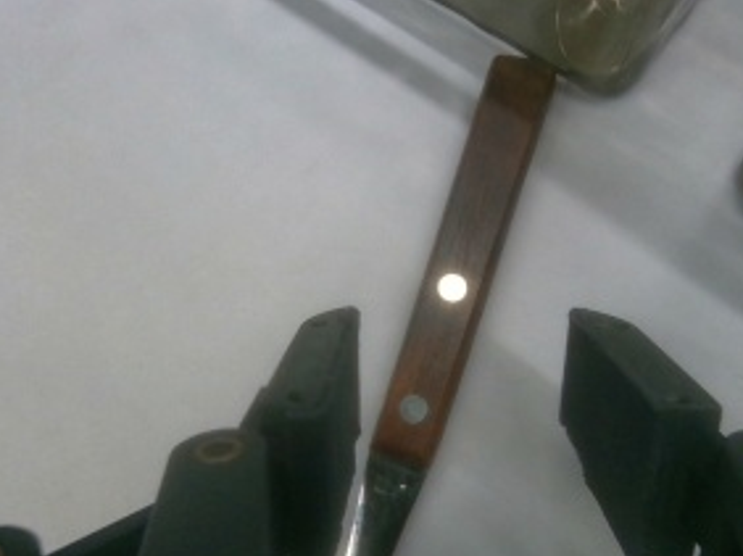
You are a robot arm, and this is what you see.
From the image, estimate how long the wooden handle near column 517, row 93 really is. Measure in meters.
0.097

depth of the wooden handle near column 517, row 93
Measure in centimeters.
13.4

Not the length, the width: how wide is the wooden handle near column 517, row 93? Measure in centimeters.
1.4

